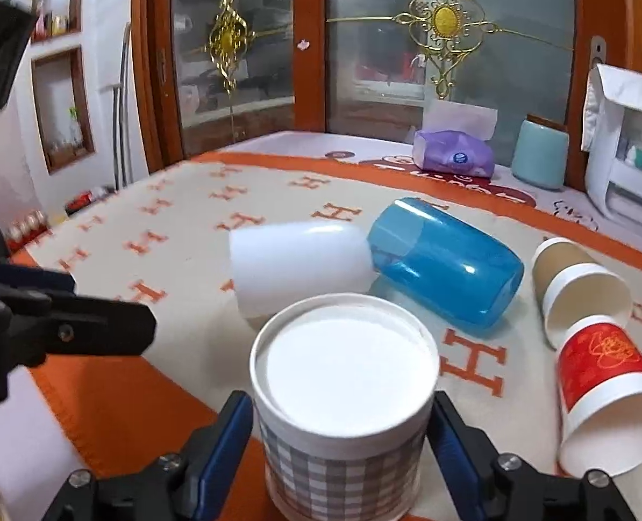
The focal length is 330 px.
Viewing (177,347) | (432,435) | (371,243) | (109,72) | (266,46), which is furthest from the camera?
(109,72)

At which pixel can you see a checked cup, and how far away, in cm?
[344,419], 7.2 cm

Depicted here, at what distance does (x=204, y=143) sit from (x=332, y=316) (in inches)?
55.94

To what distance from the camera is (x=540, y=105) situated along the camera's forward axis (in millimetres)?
555

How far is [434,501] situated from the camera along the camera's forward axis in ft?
0.367

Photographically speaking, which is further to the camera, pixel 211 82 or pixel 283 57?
pixel 211 82

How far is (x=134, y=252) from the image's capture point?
31.8cm

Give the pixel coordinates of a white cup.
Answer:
(300, 268)

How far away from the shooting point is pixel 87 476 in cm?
5.8

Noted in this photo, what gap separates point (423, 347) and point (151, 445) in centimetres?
14.9

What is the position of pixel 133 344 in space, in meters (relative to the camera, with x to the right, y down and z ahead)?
(-0.063, 0.026, 0.095)

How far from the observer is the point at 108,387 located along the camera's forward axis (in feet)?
0.555

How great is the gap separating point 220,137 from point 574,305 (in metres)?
1.386

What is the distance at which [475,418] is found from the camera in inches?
5.84

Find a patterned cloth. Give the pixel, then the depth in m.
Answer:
(208, 199), 0.432 m

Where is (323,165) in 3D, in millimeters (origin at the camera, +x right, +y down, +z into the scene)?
(3, -163, 546)

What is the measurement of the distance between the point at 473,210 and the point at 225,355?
0.345 meters

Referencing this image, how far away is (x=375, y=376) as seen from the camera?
83 mm

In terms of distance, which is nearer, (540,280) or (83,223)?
(540,280)

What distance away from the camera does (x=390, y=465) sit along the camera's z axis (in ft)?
0.254
